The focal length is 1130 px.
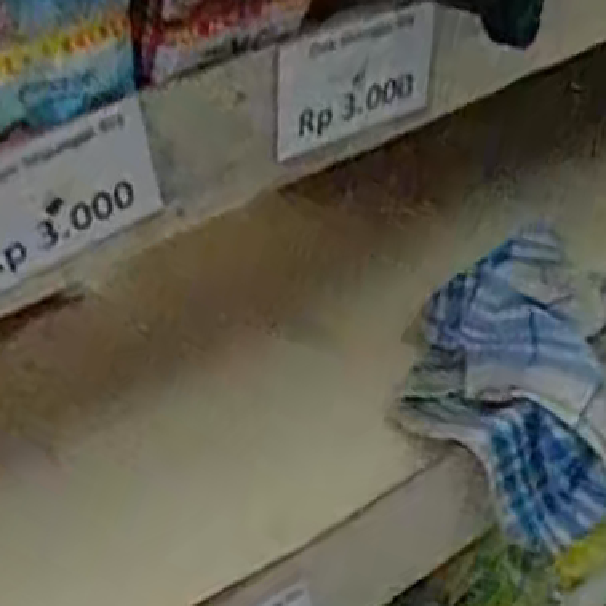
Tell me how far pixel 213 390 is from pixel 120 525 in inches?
4.73

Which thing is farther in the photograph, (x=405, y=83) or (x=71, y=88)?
(x=405, y=83)

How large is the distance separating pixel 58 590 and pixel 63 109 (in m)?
0.43

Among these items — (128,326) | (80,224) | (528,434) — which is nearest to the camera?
(80,224)

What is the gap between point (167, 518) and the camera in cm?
81.4

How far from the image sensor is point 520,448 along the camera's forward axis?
662 mm

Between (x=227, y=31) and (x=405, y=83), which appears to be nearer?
(x=227, y=31)

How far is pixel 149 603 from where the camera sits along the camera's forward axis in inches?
31.91

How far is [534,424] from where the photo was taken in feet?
2.17

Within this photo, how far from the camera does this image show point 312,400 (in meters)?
0.80

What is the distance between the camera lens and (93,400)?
77.2 centimetres

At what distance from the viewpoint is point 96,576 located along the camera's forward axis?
80.1cm

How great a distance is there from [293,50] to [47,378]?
12.89 inches

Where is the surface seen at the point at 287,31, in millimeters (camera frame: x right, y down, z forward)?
(-7, -121, 514)

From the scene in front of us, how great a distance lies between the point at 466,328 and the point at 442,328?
54mm

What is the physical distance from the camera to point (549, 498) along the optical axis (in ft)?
2.22

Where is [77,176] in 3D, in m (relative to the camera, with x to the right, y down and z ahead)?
(-0.094, -0.053, 0.489)

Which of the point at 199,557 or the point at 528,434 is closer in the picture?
the point at 528,434

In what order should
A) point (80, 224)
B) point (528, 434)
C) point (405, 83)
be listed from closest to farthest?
1. point (80, 224)
2. point (405, 83)
3. point (528, 434)

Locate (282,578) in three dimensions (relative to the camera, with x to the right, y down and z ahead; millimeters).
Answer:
(-11, 150, 609)

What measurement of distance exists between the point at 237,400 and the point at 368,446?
104 millimetres

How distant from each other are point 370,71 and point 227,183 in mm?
92

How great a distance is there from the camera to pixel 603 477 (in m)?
0.68
